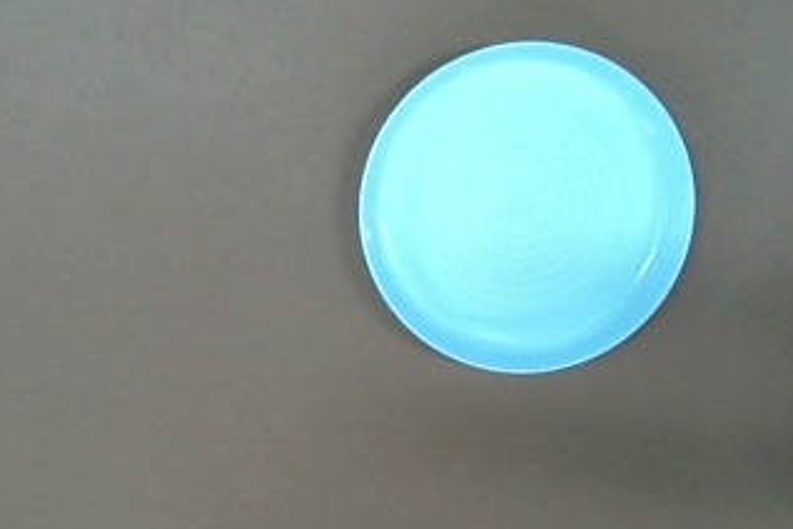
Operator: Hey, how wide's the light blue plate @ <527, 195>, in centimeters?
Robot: About 18.6 cm.
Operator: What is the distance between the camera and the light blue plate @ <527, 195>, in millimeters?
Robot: Around 552 mm.
